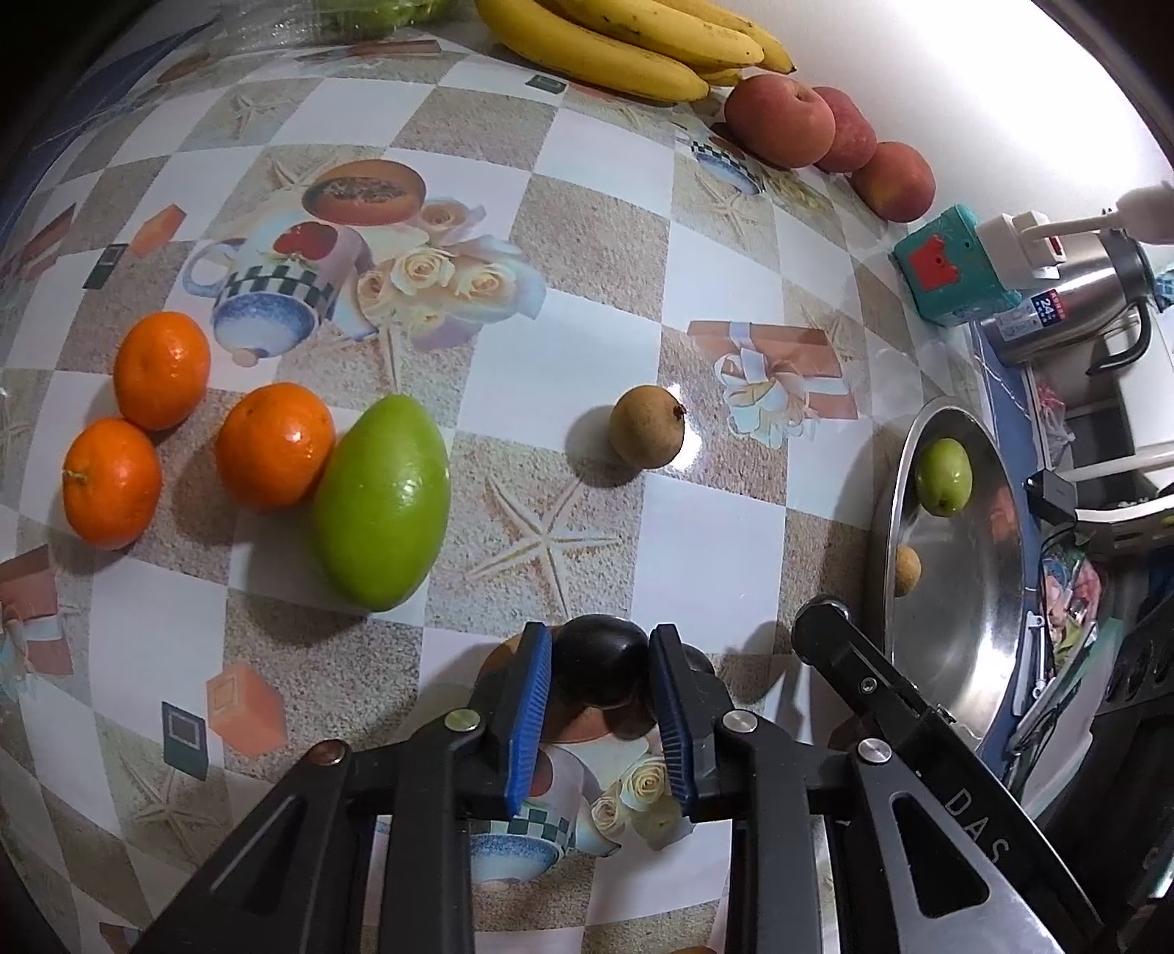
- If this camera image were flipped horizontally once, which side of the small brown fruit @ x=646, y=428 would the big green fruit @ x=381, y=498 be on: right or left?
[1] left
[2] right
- 2
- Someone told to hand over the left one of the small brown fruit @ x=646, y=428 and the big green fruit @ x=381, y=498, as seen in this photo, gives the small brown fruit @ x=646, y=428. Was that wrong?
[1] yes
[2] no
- 1
